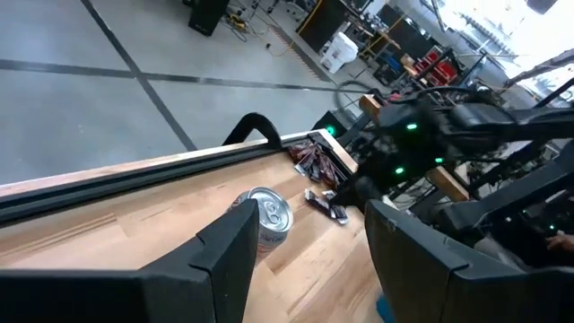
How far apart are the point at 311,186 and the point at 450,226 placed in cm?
28.6

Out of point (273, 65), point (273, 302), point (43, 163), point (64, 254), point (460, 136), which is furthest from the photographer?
point (273, 65)

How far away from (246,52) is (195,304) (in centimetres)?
377.8

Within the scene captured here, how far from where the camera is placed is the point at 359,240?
587 millimetres

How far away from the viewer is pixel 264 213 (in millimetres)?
282

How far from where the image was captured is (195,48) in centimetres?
277.2

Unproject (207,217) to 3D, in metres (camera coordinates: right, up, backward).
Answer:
(-0.110, -0.073, -0.395)

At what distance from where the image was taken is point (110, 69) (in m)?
1.833

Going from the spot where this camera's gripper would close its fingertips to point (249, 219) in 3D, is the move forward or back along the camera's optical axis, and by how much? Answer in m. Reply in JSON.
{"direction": "back", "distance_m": 0.024}

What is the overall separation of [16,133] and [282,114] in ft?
6.934

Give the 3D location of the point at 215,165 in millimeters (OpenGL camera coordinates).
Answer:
(-116, -2, -462)

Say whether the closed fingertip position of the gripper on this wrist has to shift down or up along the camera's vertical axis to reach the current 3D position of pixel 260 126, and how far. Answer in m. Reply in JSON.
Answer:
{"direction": "up", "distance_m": 0.093}

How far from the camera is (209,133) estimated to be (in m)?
2.017

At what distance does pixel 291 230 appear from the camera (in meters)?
0.482

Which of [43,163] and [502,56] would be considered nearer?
[43,163]

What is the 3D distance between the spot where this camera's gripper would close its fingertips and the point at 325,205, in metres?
0.479

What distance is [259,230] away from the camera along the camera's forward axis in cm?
27.1

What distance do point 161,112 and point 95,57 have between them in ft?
1.748

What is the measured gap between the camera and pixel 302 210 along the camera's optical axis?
1.765ft

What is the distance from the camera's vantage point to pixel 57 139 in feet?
4.257

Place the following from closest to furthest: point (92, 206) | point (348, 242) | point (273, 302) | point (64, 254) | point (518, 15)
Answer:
point (64, 254) < point (92, 206) < point (273, 302) < point (348, 242) < point (518, 15)

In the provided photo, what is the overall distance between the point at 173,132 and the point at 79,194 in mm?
1602

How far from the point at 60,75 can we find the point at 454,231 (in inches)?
76.36

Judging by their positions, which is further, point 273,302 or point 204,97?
point 204,97

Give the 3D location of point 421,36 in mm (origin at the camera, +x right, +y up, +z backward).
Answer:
(2385, 2287, -5165)

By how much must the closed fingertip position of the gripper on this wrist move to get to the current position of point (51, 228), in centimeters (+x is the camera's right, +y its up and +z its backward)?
(-23.6, -4.2, -16.3)

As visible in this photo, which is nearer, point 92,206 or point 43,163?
point 92,206
